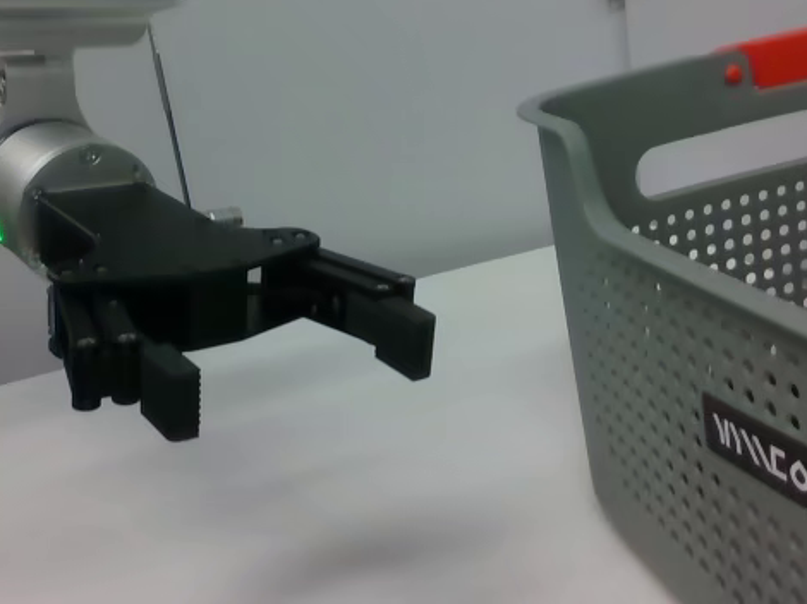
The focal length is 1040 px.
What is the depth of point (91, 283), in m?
0.337
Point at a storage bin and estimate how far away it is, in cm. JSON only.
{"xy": [694, 314], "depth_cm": 34.9}
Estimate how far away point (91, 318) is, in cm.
33.3
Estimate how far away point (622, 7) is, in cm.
82.5
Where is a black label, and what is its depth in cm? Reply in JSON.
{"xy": [763, 455], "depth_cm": 32.9}
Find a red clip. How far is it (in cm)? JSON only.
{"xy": [780, 54], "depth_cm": 50.2}
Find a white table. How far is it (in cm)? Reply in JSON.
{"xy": [299, 503], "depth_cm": 53.6}
